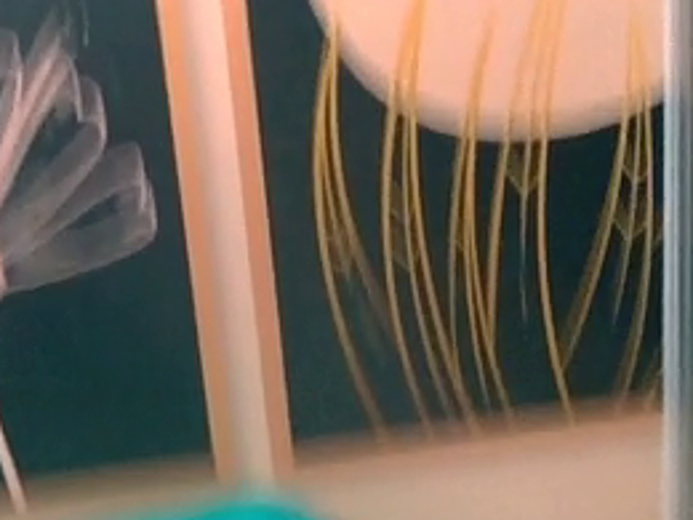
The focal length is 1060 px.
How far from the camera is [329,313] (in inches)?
22.19

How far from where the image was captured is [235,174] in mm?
534

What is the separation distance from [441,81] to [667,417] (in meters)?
0.23

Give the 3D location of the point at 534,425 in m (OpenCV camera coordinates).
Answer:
(0.101, 0.091, 0.607)

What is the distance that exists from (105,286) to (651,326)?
297 millimetres

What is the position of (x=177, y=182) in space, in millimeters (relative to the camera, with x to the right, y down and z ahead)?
(-86, -39, 527)

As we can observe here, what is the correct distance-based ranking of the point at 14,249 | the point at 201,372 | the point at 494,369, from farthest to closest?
the point at 494,369
the point at 201,372
the point at 14,249

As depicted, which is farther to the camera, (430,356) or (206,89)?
(430,356)

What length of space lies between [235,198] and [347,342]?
0.327 ft

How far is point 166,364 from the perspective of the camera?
0.55m

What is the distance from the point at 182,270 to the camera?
0.54m

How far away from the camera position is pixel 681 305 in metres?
0.60

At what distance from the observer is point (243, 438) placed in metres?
0.57

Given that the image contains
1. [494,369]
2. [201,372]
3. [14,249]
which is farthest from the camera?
[494,369]

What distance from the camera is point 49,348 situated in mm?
533

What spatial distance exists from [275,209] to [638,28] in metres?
0.20

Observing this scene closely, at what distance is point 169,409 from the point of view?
55.6 centimetres

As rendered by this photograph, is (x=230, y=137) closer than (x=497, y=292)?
Yes

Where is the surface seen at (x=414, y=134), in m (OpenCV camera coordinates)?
(0.033, -0.064, 0.550)

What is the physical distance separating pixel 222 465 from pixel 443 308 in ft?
0.48

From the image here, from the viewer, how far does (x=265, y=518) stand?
542 mm

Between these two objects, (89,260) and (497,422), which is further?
(497,422)

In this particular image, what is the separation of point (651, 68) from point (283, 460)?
0.916 ft
